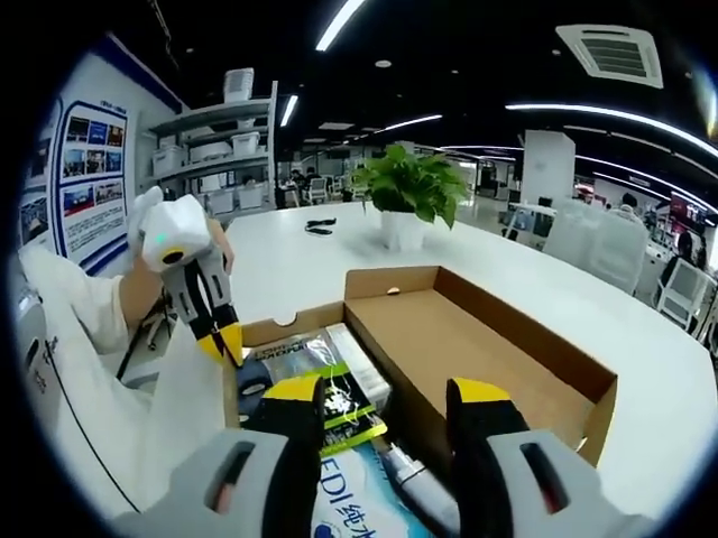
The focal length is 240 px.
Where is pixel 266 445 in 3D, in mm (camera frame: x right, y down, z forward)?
(-32, 50, 49)

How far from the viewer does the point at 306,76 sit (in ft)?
7.325

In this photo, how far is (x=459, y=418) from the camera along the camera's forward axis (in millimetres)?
69

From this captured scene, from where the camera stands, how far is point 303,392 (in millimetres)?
83

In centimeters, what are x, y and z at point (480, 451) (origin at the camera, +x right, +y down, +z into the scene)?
(3.0, 5.1, 4.8)

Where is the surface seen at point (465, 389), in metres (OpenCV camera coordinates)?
(0.037, 0.049, 0.087)

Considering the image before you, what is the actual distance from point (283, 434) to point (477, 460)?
0.058m

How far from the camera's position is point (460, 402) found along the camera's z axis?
0.078 meters

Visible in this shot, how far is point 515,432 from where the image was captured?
53mm

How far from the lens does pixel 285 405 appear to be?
73mm

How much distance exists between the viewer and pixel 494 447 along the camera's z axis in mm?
47

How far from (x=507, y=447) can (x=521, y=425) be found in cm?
1.5

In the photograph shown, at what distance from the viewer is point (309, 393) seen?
0.083 meters

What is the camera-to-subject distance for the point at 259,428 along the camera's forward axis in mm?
57
